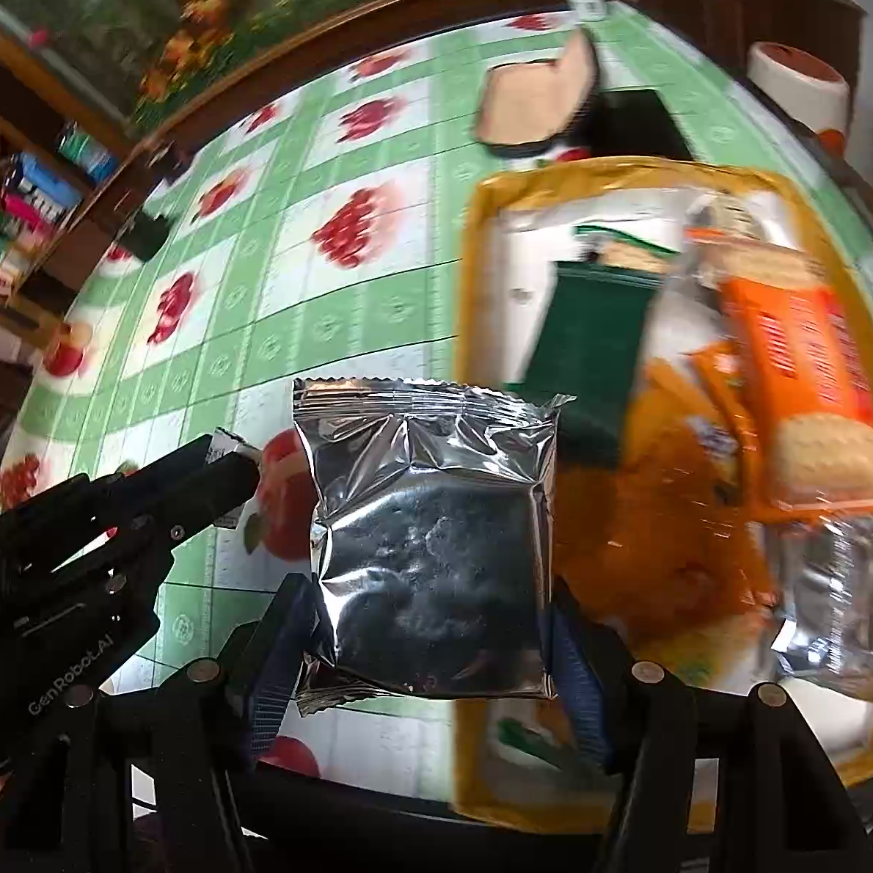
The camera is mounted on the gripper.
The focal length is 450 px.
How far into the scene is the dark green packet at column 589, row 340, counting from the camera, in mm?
173 mm

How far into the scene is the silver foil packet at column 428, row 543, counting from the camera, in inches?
3.9 in

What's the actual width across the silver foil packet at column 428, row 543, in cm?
5.5 cm

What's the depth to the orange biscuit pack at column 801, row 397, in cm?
11.1 cm

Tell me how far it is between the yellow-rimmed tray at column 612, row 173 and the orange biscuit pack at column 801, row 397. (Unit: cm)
15.7 cm

